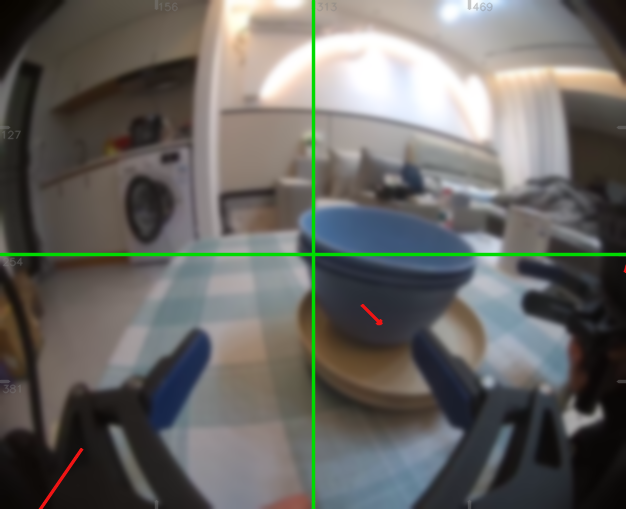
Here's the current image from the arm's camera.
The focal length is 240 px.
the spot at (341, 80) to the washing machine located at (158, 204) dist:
6.7 feet
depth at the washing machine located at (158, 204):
4.1 feet
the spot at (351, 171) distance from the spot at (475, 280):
5.7 feet
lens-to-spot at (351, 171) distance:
6.4 feet
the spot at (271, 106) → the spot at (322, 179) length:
2.9 feet
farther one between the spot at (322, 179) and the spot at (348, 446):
the spot at (322, 179)
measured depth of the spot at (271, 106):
6.3 feet
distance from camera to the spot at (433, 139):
7.4 feet
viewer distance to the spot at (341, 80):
6.4 feet
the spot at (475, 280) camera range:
1.3 feet
